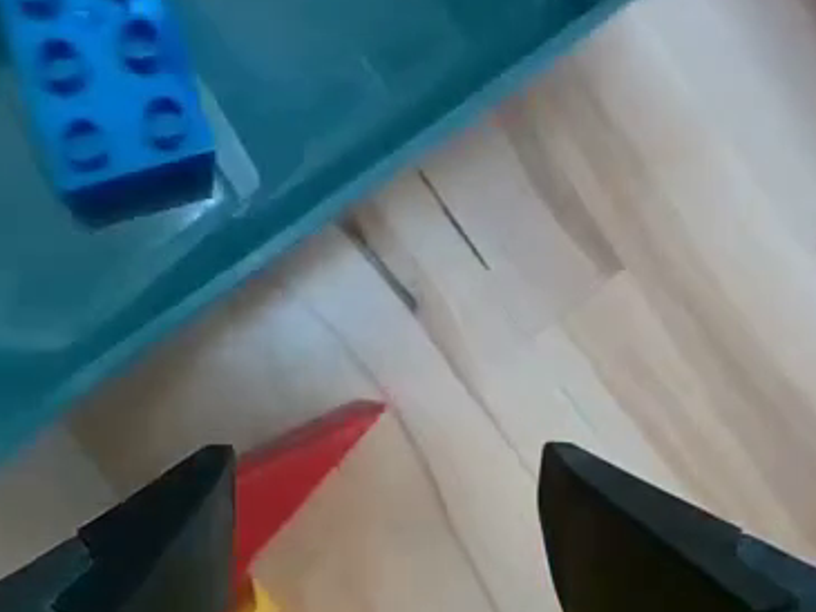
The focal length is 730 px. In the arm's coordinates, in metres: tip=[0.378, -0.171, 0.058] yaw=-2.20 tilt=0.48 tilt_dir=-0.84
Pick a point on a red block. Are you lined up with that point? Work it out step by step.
Red block: at (300, 467)
Going straight down, the gripper lands at: (351, 470)
Gap right in the image ≈ -0.010 m
Gap up in the image ≈ 0.000 m
Image right, in the arm's axes = (cos(yaw), sin(yaw)) = (cos(-2.20), sin(-2.20)) = (-0.589, -0.808)
Image up, in the arm's axes = (-sin(yaw), cos(yaw)) = (0.808, -0.589)
Move = gap right · image right + gap up · image up = -0.010 · (-0.589, -0.808) + 0.000 · (0.808, -0.589) = (0.006, 0.008) m
Target = tip + move = (0.378, -0.171) + (0.006, 0.008) = (0.384, -0.163) m
Distance to move = √(0.006² + 0.008²) = 0.010 m
Lined up (within 0.02 m)? 0.010 < 0.02, so yes
